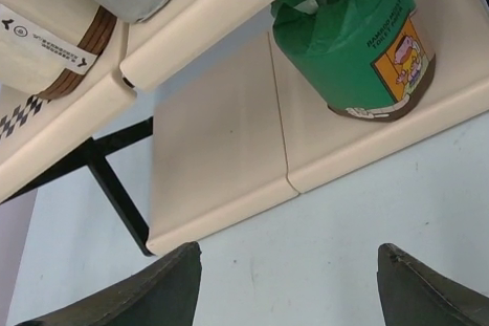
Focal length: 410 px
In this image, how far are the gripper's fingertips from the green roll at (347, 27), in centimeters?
approx 20.4 cm
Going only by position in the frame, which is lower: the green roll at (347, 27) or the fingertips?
the fingertips
